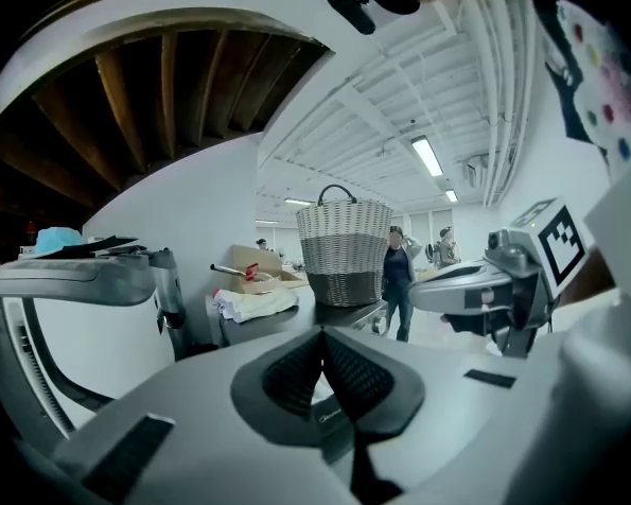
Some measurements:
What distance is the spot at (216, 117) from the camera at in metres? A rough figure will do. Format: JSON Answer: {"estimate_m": 1.0}
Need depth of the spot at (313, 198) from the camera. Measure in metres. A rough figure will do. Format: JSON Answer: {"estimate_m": 4.2}
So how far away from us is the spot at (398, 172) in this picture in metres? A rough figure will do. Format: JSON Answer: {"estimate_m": 2.8}
